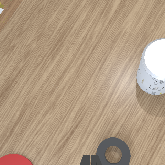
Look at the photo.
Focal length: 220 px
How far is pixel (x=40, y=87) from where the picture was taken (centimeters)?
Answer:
Roughly 47.8 cm from the viewpoint.
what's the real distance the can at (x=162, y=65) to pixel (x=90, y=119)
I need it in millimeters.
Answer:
Just about 182 mm.
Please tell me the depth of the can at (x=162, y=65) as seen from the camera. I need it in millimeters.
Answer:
Depth: 338 mm.
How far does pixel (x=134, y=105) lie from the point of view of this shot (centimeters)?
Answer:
That's 43.6 cm.
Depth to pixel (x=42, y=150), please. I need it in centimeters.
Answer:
Estimated at 44.1 cm.
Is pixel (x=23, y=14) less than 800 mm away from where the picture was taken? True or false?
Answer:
true
